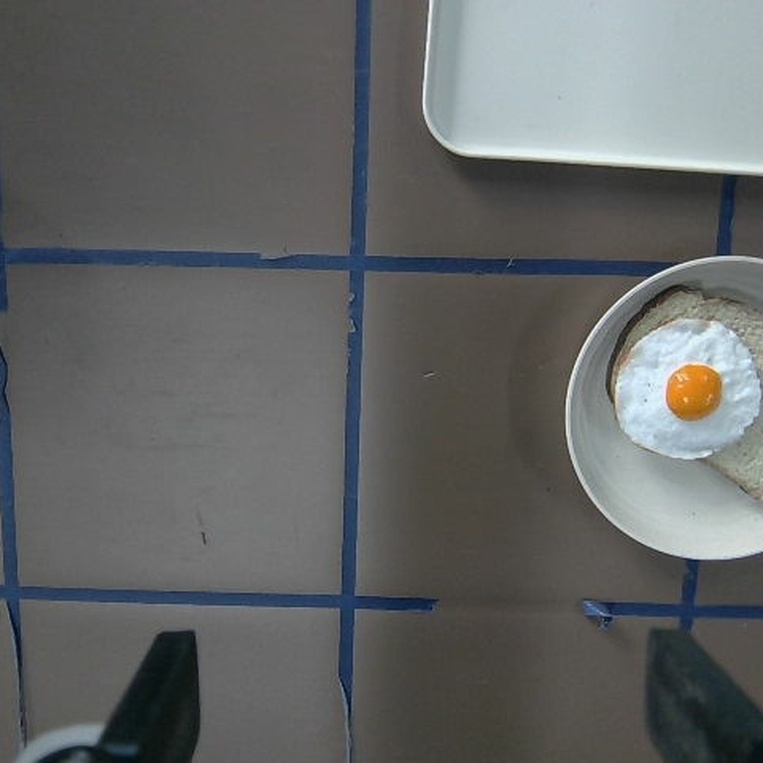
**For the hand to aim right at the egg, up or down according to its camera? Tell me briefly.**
Looks like up.

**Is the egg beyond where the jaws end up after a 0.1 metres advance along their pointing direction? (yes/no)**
yes

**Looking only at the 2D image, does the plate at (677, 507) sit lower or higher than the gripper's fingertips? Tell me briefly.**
In the 2D image, the plate at (677, 507) appears higher than the gripper's fingertips.

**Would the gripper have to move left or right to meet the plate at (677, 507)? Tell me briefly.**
Right for the plate at (677, 507).

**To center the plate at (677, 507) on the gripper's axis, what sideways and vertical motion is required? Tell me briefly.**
Go 0.204 metres to the right and 0.066 metres down.

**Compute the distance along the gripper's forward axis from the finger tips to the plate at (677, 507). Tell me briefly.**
I'd say 0.343 metres.

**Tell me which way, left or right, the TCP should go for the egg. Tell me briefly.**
Looks like right.

